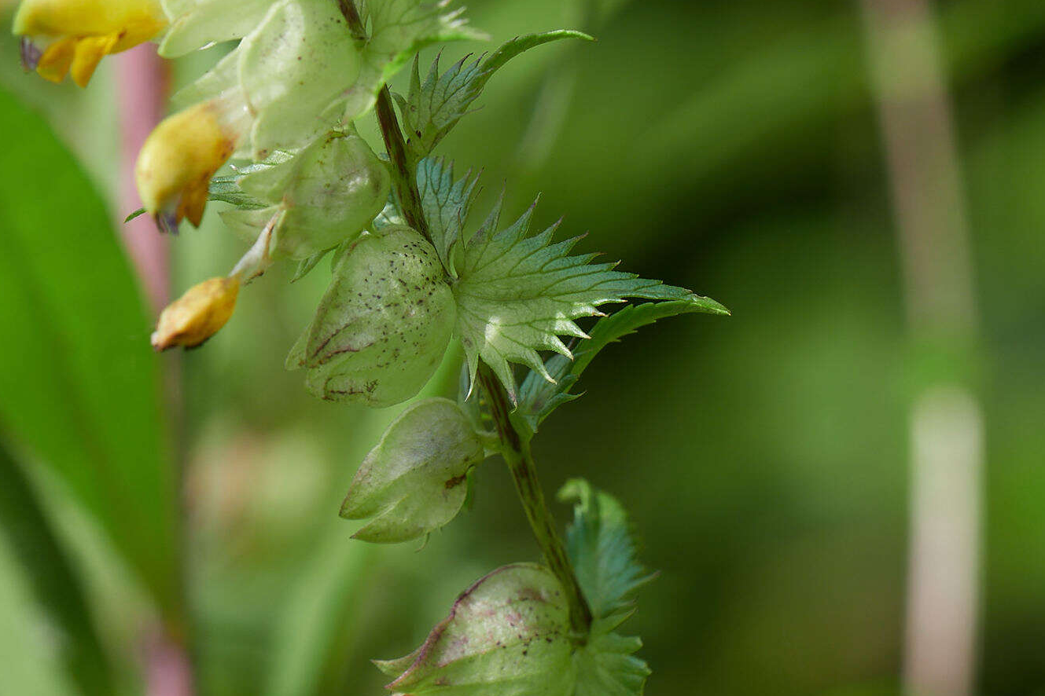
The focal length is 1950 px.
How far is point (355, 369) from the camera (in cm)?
13.5
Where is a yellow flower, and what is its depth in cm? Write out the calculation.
Pixel: (83, 20)
Edges: (14, 33), (156, 5)
Apparent size = sqrt((156 - 14)**2 + (33 - 5)**2) = 145 px
True size ~ 1.1 cm
Distance = focal length * true size / apparent size = 1950 * 1.1 / 145 = 14.8 cm
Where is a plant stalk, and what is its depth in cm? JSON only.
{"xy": [484, 374], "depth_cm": 13.8}
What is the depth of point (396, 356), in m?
0.135
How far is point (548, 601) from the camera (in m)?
0.140
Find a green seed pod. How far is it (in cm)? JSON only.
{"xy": [489, 664], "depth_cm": 13.7}
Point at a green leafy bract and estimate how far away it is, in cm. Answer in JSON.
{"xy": [618, 660], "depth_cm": 14.1}
